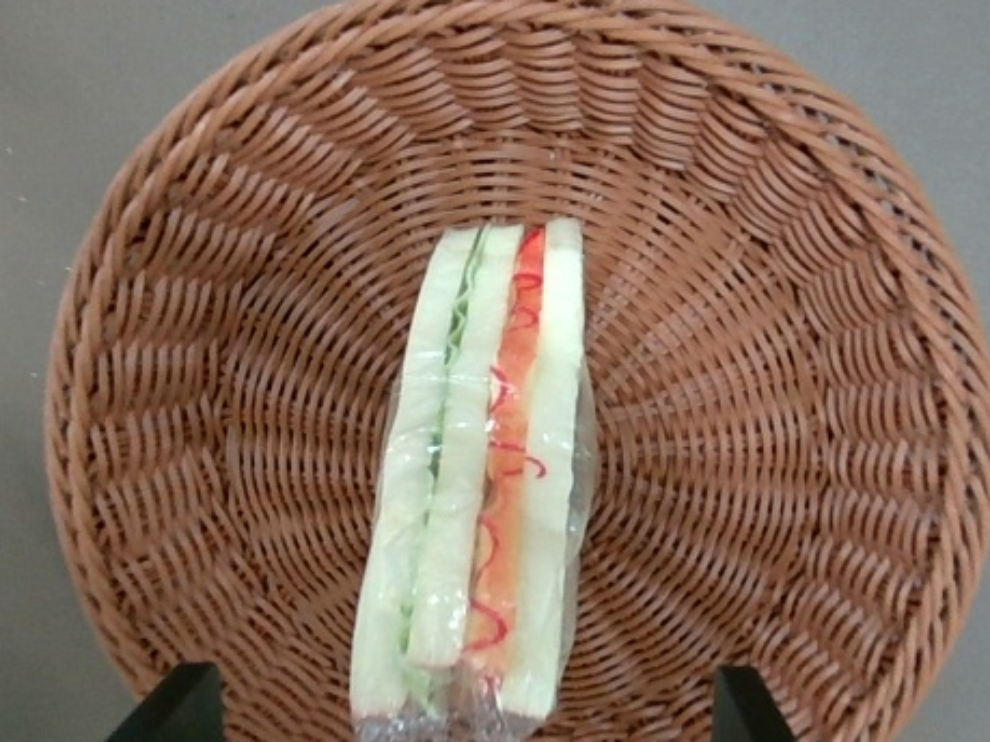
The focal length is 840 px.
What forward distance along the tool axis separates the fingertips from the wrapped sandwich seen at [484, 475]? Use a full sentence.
To be level with the wrapped sandwich seen at [484, 475], the gripper must still advance 56 mm.

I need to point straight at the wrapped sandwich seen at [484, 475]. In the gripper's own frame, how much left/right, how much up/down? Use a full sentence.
The in-plane displacement from the gripper axis to the wrapped sandwich seen at [484, 475] amounts to 1 mm to the left and 27 mm up.

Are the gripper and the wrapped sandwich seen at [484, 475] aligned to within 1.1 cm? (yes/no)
no

